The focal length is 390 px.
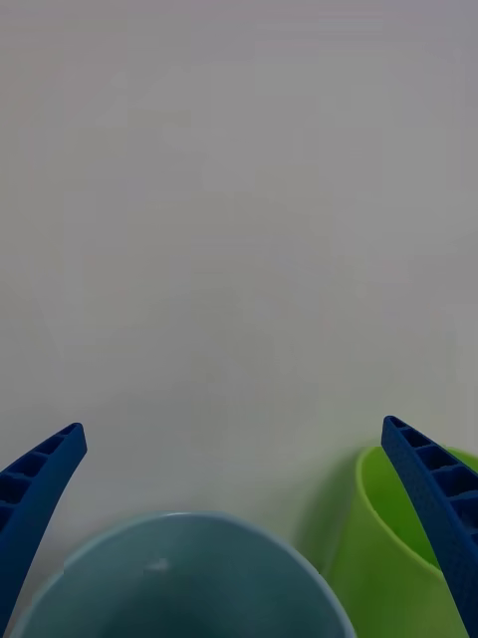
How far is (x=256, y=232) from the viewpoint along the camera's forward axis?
223mm

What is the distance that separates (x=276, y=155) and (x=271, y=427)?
188 millimetres

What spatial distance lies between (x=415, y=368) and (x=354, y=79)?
0.831 feet

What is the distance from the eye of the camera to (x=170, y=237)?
0.652 ft

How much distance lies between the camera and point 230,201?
0.208 m

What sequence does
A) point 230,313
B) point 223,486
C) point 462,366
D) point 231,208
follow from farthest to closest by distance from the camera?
point 462,366 > point 223,486 > point 230,313 > point 231,208

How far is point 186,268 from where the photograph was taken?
0.209 metres

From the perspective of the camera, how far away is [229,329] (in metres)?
0.239

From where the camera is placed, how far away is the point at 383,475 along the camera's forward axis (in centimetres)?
36.4

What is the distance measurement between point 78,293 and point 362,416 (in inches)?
10.50

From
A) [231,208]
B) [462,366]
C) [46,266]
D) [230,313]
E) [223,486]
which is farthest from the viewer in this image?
[462,366]

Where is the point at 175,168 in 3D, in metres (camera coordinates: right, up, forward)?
(-0.030, 0.074, 0.190)

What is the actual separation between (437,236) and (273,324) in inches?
6.43

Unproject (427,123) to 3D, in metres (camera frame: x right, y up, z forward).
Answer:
(0.128, 0.133, 0.261)

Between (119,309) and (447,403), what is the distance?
363 mm

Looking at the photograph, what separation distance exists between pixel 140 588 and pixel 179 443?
97mm

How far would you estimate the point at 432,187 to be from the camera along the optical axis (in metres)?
0.286

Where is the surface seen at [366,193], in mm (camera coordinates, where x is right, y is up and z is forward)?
(85, 83, 255)

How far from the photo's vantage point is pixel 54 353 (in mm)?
190

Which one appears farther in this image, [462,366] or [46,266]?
[462,366]

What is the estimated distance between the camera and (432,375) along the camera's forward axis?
383 millimetres

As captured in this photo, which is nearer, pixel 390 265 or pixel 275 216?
pixel 275 216

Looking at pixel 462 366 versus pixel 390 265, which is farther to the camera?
pixel 462 366
